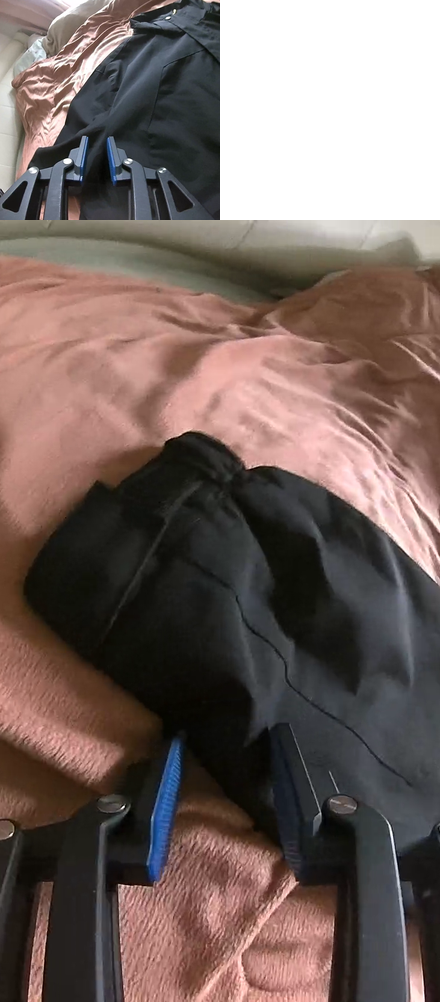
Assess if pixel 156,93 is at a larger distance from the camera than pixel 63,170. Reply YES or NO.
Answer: YES
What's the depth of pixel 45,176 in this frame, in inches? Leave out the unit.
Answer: 2.4
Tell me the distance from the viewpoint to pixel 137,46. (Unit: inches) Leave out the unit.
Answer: 8.7
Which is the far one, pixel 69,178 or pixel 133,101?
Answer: pixel 133,101
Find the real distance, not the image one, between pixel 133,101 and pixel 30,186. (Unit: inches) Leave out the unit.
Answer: 6.1
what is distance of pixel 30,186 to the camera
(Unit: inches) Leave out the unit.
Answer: 1.8
